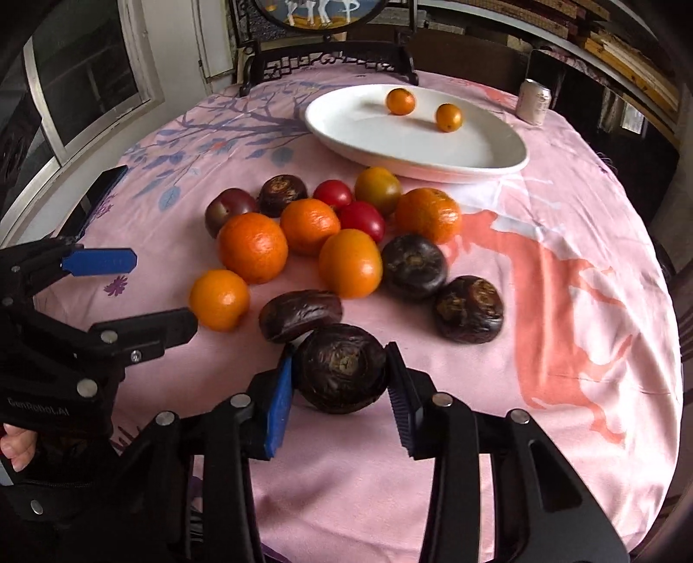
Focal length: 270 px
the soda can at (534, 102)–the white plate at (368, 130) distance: 37 cm
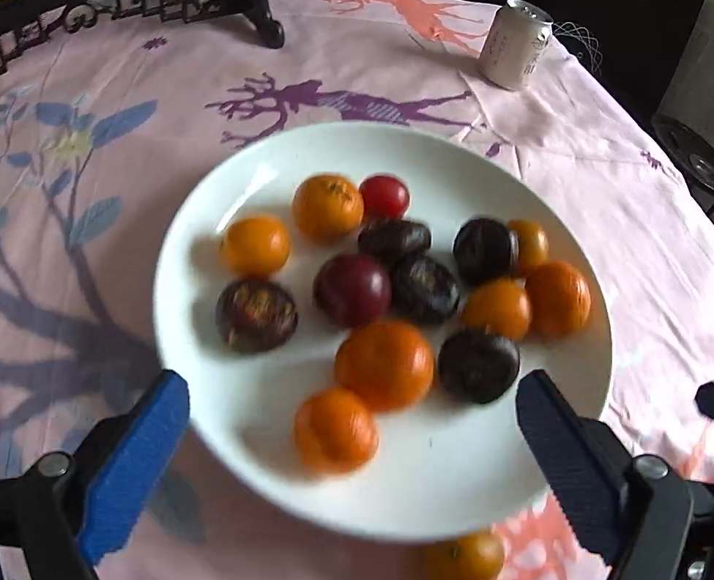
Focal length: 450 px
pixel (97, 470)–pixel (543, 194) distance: 35 cm
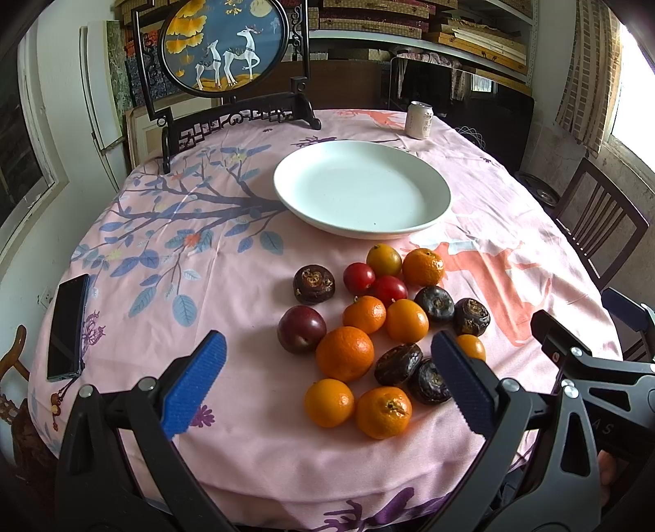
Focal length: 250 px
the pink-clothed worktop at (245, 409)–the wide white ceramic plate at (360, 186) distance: 33 cm
